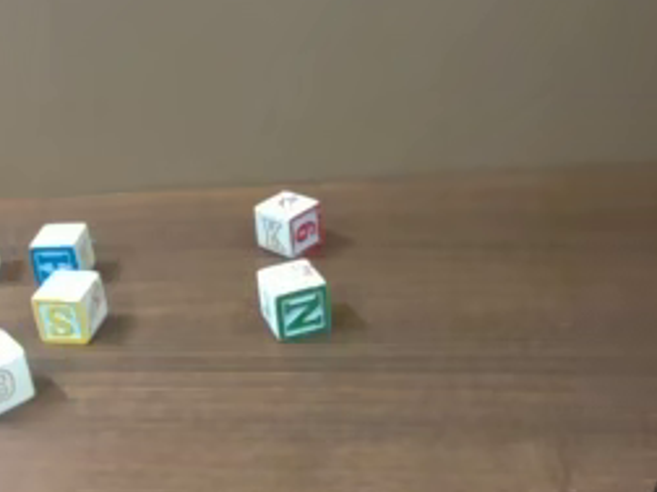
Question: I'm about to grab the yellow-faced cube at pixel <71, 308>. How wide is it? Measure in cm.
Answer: It's about 3.9 centimetres across.

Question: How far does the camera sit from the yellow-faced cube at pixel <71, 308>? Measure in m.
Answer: Estimated at 0.464 metres.

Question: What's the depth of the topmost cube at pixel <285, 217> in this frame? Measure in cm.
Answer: 52.8 centimetres or so.

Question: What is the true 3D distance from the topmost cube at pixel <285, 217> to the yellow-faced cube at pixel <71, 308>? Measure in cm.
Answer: ~14.6 centimetres

